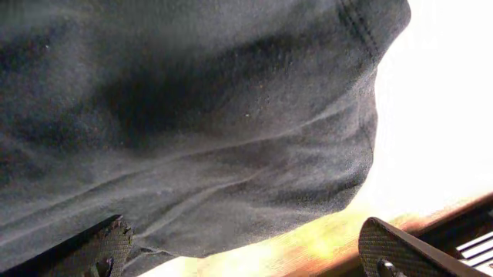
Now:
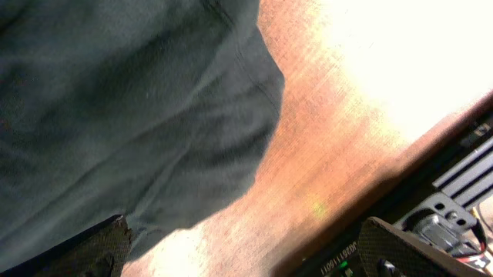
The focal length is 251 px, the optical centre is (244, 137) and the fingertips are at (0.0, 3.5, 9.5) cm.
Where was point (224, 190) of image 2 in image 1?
[267, 228]
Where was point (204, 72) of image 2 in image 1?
[330, 105]
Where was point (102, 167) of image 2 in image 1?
[128, 178]
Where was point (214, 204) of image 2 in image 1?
[246, 239]
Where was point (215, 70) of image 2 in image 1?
[342, 105]
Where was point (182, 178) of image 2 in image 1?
[222, 205]
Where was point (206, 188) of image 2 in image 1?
[244, 222]
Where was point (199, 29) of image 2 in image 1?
[332, 47]
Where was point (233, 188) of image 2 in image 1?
[279, 229]
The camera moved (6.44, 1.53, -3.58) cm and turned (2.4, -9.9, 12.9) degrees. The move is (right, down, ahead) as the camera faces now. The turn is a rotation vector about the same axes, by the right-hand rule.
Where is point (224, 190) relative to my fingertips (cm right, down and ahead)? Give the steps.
Match in image 1: (267, 228)
Lens distortion: small
Without the rotation = (267, 228) rotated by (-2.4, 9.9, -12.9) degrees = (335, 231)
Disparity in x = 335 − 224 = 111 px
Pixels from centre = 335 − 244 = 91 px
Depth = (focal length × move right − pixels from centre × move ahead) / disparity = (251 × 6.44 − 91 × (-3.58)) / 111 = (1616.44 − (-325.78)) / 111 = 1942.22 / 111 = 17.5 cm
Right of the camera = (x − centre x) × depth / focal length = (224 − 244) × 17.5 / 251 = -1.4 cm
Down from the camera = (y − centre y) × depth / focal length = (190 − 137) × 17.5 / 251 = 3.7 cm
From the fingertips = (right, down, depth) − fingertips = (-1.4, 3.7, 17.5) − (0.0, 3.5, 9.5) = (-1.4, 0.2, 8.0) cm
Between the fingers? no
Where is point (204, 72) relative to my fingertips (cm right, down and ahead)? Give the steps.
Match in image 1: (330, 105)
Lens distortion: small
Without the rotation = (330, 105) rotated by (-2.4, 9.9, -12.9) degrees = (372, 89)
Disparity in x = 372 − 204 = 168 px
Pixels from centre = 372 − 244 = 128 px
Depth = (focal length × move right − pixels from centre × move ahead) / disparity = (251 × 6.44 − 128 × (-3.58)) / 168 = (1616.44 − (-458.24)) / 168 = 2074.68 / 168 = 12.3 cm
Right of the camera = (x − centre x) × depth / focal length = (204 − 244) × 12.3 / 251 = -2.0 cm
Down from the camera = (y − centre y) × depth / focal length = (72 − 137) × 12.3 / 251 = -3.2 cm
From the fingertips = (right, down, depth) − fingertips = (-2.0, -3.2, 12.3) − (0.0, 3.5, 9.5) = (-2.0, -6.7, 2.8) cm
Between the fingers? no
